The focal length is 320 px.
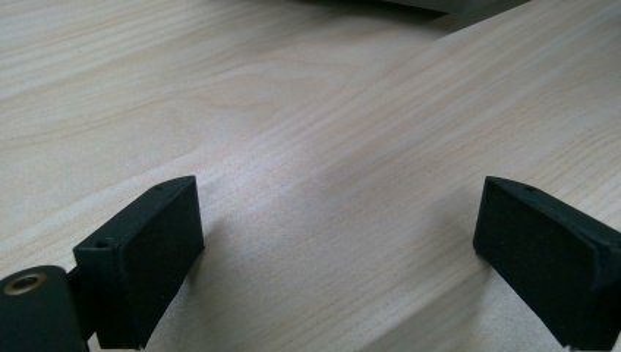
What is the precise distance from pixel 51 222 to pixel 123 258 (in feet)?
0.303

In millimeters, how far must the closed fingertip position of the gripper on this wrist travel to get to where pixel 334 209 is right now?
17

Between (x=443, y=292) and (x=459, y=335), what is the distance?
0.046 feet

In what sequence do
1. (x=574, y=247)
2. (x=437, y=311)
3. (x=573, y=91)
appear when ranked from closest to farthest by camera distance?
1. (x=574, y=247)
2. (x=437, y=311)
3. (x=573, y=91)

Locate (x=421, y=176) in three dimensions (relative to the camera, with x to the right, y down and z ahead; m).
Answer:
(0.048, 0.000, 0.137)

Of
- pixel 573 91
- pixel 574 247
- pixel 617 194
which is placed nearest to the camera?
pixel 574 247

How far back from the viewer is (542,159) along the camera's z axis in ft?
0.465

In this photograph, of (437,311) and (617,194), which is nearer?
(437,311)

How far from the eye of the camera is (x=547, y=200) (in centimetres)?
7.7

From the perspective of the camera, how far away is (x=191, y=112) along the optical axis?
6.06 inches

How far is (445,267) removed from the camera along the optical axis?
118mm

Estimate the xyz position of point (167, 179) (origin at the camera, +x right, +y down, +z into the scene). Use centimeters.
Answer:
(-6.2, 0.1, 13.7)

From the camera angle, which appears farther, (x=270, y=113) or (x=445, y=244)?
(x=270, y=113)

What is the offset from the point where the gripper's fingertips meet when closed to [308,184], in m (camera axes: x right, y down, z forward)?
(-0.011, -0.004, 0.022)

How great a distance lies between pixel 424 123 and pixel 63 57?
7.65 inches

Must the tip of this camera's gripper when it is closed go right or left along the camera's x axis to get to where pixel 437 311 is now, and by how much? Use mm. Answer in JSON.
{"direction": "right", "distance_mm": 35}

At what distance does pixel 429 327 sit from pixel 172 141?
0.130 metres

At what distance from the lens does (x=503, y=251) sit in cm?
8.7

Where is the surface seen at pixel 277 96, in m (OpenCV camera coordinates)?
(-0.017, -0.040, 0.159)

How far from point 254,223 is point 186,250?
0.121 feet

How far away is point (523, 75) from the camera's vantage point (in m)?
0.167

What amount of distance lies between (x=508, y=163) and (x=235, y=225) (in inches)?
4.79

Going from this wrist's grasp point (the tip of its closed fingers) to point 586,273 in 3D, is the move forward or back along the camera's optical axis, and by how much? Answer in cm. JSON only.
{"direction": "back", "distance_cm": 5.2}

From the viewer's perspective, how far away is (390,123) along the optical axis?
151mm

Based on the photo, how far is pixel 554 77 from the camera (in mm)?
166

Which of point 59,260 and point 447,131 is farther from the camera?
point 447,131

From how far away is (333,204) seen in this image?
13.1cm
